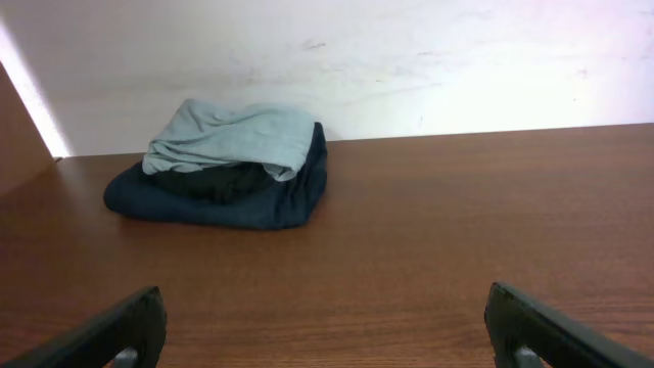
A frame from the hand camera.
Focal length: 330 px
[request] What's the z-distance of the grey-teal garment at (230, 138) from the camera in centimetres? A rough figure will do.
[reply] 44
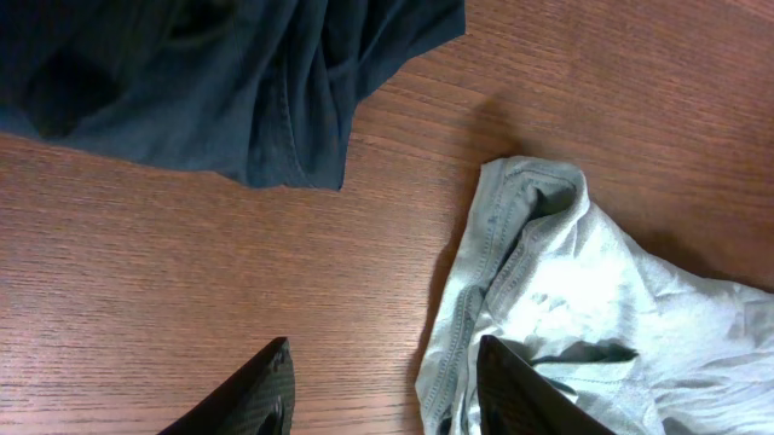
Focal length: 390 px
[request] What's the z-distance of the navy garment at (182, 73) from the camera in centimetres? A rough figure will do.
[reply] 11
